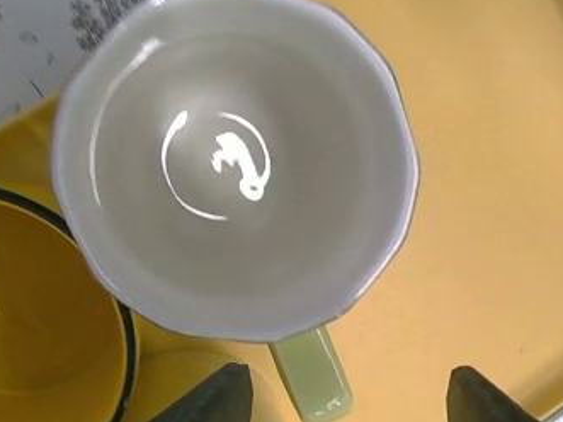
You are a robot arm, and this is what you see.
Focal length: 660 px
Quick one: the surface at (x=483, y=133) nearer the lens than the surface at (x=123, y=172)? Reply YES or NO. NO
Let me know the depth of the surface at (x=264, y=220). The camera is separated from the surface at (x=264, y=220) by 17 cm.
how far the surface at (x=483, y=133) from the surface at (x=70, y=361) The distance of the surface at (x=483, y=133) from the surface at (x=70, y=361) is about 19 cm.
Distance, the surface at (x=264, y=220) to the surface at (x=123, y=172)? The distance of the surface at (x=264, y=220) from the surface at (x=123, y=172) is about 4 cm.
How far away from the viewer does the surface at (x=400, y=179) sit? The surface at (x=400, y=179) appears at a camera distance of 16 cm.
